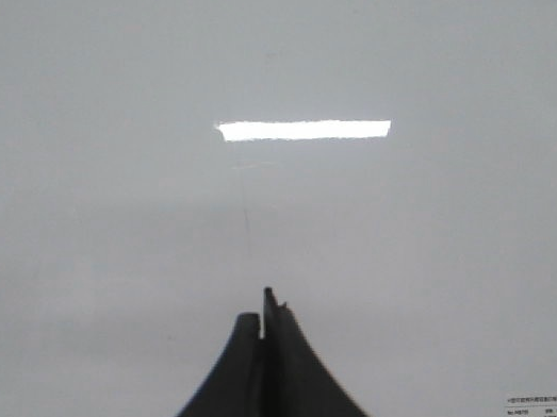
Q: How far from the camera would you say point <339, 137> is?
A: 309 mm
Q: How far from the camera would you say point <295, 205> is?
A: 311 mm
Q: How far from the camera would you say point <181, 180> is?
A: 310 mm
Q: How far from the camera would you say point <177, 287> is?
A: 316 mm
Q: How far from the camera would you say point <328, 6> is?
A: 305 mm
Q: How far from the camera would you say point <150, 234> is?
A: 312 mm
